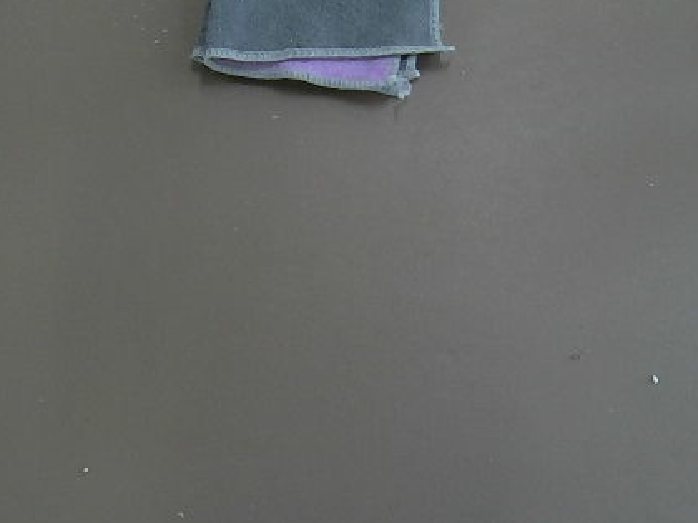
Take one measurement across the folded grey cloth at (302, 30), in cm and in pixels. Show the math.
True span ≈ 13.2 cm
Endpoints: (200, 30), (442, 30)
Apparent span = 442 − 200 = 242 px
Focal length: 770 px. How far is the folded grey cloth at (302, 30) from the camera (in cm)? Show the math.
Distance = focal length × true span / apparent span = 770 × 13.2 / 242 = 42.0 cm
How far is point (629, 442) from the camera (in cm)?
35.9
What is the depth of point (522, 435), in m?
0.363
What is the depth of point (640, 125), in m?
0.401
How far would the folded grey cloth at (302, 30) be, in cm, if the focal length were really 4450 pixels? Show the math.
Distance = focal length × true span / apparent span = 4450 × 13.2 / 242 = 242.7 cm
